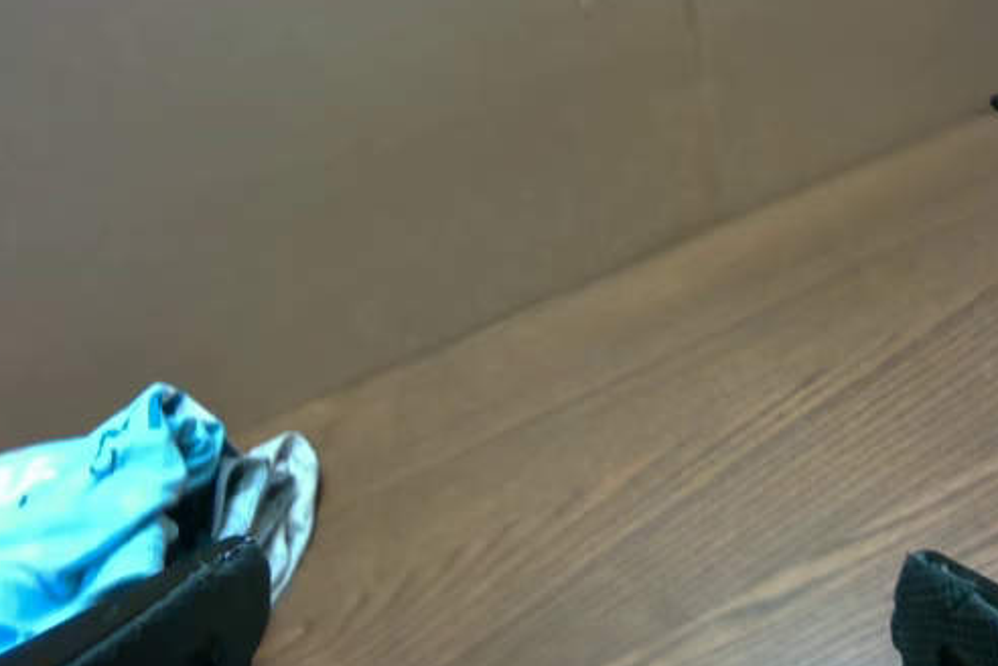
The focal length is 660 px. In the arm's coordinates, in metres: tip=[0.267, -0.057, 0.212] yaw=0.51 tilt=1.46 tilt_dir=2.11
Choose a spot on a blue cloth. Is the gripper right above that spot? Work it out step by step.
Blue cloth: at (53, 526)
Going straight down, the gripper lands: below the image
Error right in the image ≈ -0.273 m
Error up in the image ≈ 0.143 m
Image right, in the arm's axes = (cos(yaw), sin(yaw)) = (cos(0.51), sin(0.51)) = (0.873, 0.488)
Image up, in the arm's axes = (-sin(yaw), cos(yaw)) = (-0.488, 0.873)
Move = error right × image right + error up × image up = -0.273 × (0.873, 0.488) + 0.143 × (-0.488, 0.873) = (-0.308, -0.008) m
Goal = tip + move = (0.267, -0.057) + (-0.308, -0.008) = (-0.041, -0.065) m
Length of the move = √((-0.308)² + (-0.008)²) = 0.308 m
Lined up (within 0.02 m)? 0.308 ≥ 0.02, so no
